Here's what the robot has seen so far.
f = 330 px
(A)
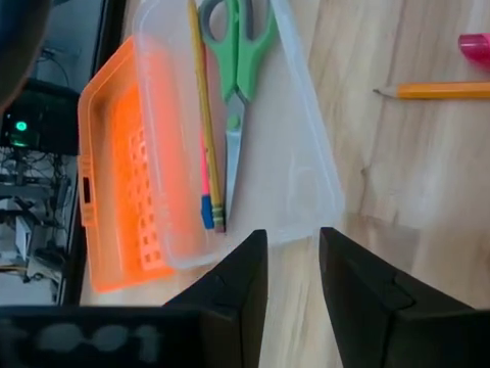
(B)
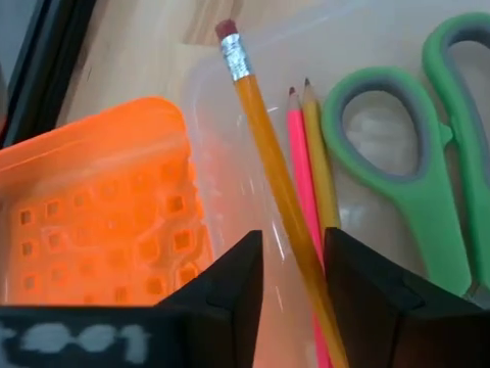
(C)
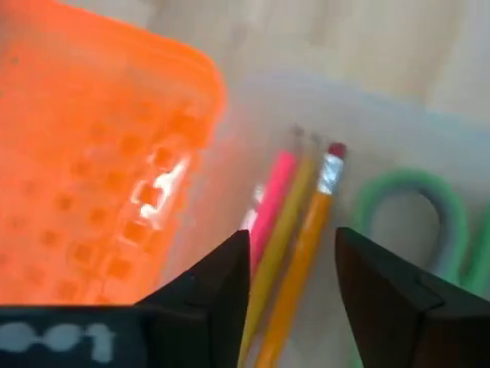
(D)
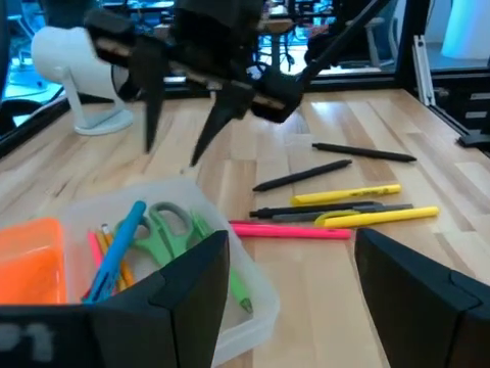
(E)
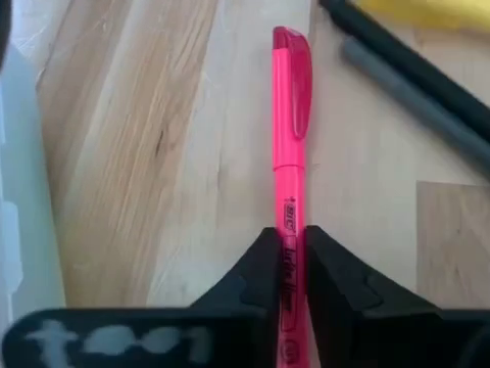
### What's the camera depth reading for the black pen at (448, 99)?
That's 102 millimetres.

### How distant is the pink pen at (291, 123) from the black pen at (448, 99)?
About 51 millimetres apart.

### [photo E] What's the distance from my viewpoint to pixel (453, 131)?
Close to 100 millimetres.

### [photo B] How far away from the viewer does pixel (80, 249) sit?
163 millimetres.

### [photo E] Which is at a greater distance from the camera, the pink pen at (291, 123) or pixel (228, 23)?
Pixel (228, 23).

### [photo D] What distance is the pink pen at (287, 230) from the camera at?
Approximately 328 millimetres.

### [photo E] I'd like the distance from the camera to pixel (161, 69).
Around 134 millimetres.

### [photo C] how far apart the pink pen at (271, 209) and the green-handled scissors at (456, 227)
About 68 millimetres apart.

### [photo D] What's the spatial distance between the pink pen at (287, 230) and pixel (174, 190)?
About 137 millimetres, straight-line.

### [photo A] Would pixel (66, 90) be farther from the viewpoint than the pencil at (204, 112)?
yes

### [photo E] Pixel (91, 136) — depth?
It's 131 millimetres away.

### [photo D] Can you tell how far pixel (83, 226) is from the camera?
Its depth is about 349 millimetres.

